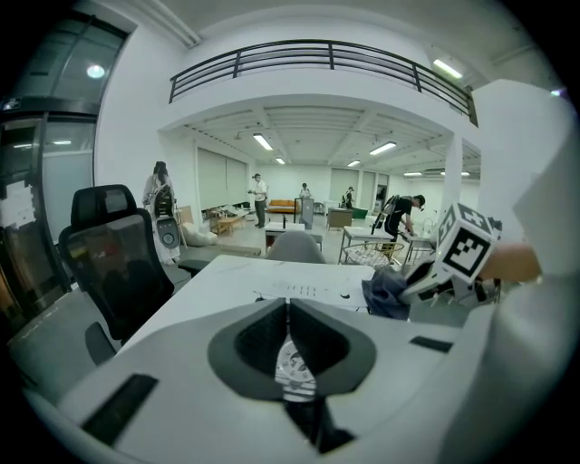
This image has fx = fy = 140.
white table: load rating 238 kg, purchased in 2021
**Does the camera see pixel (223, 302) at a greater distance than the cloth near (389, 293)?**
yes

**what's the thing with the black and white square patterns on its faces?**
It's a cube with fiducial markers on it.

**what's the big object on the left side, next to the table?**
a black mesh office chair

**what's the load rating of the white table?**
238 kg

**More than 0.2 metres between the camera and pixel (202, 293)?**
yes

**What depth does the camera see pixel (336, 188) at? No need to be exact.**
5.1 metres

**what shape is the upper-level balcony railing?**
a long curved arc

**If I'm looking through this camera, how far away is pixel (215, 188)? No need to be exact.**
4.0 metres

